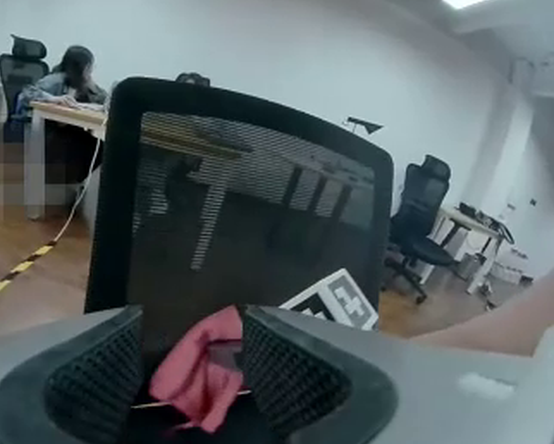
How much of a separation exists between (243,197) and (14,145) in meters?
1.75

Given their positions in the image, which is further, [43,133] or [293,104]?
[293,104]

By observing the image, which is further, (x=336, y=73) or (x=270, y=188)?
(x=336, y=73)

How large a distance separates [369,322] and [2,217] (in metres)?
1.83

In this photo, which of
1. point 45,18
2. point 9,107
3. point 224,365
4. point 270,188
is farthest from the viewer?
point 45,18

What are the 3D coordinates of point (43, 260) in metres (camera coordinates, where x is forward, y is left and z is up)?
(0.947, 1.119, -0.238)

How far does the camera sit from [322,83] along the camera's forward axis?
2.47 meters

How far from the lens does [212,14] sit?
6.466ft

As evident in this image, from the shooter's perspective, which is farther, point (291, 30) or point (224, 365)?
point (291, 30)

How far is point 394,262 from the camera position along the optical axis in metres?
2.55

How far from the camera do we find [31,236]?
101.6 centimetres

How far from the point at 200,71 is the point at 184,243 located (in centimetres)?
244.7

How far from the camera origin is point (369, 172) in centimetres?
46.3

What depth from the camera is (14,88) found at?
0.96 meters

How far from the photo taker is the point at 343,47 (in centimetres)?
236.2

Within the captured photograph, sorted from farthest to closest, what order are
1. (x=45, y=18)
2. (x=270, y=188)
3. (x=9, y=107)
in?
1. (x=45, y=18)
2. (x=9, y=107)
3. (x=270, y=188)

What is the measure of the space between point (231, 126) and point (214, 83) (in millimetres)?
2335

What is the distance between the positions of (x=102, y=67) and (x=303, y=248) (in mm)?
2779

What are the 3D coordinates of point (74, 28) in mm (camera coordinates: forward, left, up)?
(1644, 1926, 1997)

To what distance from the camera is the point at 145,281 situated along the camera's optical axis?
0.931 ft

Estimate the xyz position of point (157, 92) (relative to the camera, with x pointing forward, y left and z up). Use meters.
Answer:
(0.254, 0.132, 0.152)

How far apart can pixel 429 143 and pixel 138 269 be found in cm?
352.6

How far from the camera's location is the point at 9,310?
0.65 meters
